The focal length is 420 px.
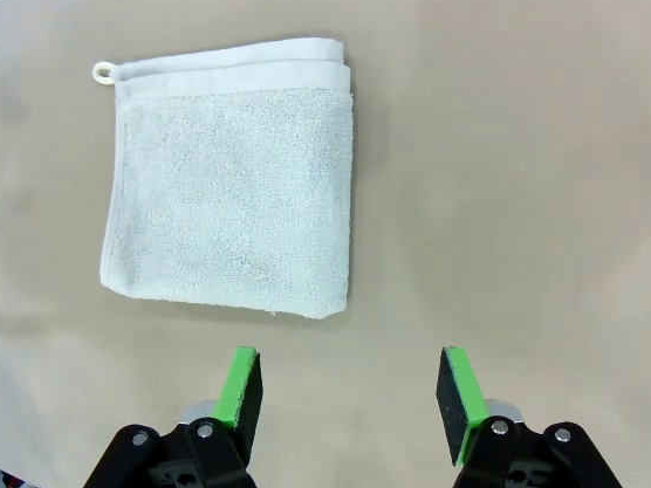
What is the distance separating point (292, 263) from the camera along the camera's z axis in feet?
0.91

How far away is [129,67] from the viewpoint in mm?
286

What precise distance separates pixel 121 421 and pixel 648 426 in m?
0.50

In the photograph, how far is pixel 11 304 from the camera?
0.36 metres

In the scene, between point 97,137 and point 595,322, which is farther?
point 97,137

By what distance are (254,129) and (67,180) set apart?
0.18 metres

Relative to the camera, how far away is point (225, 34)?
277 mm

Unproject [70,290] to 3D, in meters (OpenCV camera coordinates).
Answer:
(-0.233, 0.042, 0.338)

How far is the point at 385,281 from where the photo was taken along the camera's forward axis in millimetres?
292

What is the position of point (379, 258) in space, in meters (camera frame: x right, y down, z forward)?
(0.037, 0.010, 0.290)

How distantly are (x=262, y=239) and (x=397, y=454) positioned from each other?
20.8cm

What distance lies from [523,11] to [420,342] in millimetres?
250

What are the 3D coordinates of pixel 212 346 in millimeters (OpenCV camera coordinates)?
(-90, 82, 324)

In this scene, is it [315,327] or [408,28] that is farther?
[315,327]

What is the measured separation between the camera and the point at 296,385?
31.9 cm

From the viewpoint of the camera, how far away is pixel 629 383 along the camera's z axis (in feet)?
0.91

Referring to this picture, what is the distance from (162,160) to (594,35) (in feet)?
1.09

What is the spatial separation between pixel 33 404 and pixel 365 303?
40.3 centimetres

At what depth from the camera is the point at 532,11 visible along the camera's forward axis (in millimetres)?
240

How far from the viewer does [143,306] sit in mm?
328

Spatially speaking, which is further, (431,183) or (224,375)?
(224,375)
